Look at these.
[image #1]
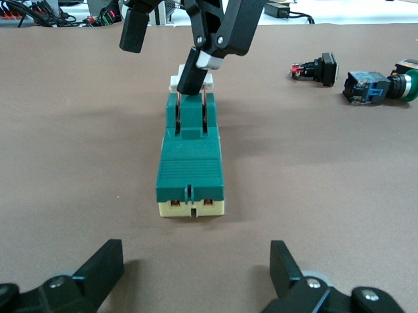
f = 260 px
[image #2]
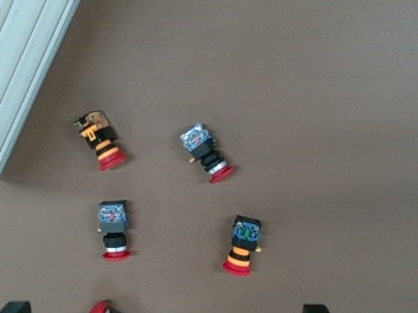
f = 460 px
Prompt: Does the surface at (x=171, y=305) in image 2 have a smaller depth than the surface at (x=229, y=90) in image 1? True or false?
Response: false

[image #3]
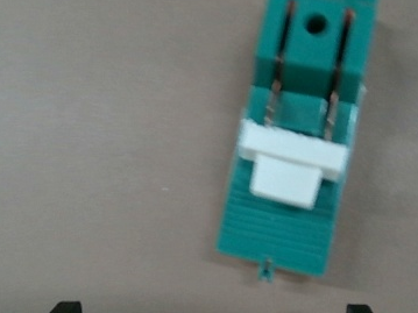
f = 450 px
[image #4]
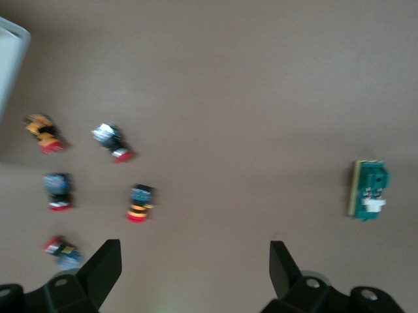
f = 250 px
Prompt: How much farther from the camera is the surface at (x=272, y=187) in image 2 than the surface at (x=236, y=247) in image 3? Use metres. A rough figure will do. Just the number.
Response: 0.45

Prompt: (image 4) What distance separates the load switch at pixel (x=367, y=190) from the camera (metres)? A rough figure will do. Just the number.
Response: 0.50

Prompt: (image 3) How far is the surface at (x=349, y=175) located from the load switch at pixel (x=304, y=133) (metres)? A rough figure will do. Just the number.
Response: 0.04

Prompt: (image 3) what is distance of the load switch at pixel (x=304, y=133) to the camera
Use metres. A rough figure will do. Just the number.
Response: 0.17

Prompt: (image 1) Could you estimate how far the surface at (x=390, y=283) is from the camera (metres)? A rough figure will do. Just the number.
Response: 0.14

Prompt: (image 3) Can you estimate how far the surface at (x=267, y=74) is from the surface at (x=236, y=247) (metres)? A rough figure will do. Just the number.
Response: 0.07

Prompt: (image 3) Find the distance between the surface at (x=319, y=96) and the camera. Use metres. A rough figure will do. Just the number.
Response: 0.17

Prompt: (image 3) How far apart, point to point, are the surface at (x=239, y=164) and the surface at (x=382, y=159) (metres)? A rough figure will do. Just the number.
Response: 0.07

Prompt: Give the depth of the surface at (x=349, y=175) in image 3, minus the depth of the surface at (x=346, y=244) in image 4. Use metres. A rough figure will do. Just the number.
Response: -0.36

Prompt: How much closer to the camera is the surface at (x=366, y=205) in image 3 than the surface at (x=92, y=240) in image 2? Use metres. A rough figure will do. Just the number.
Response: 0.44

